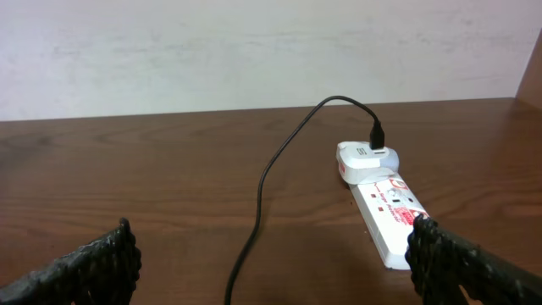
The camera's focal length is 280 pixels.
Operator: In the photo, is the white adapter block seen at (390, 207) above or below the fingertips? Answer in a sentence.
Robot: In the photo, the white adapter block seen at (390, 207) is above the fingertips.
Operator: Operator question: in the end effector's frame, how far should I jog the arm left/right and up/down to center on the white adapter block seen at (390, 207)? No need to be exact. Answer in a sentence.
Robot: To center the white adapter block seen at (390, 207) on the tool axis, the gripper moves 132 mm to the right and 108 mm down.
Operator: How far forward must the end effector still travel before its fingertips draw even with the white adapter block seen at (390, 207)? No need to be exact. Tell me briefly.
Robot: About 175 mm, forward only.
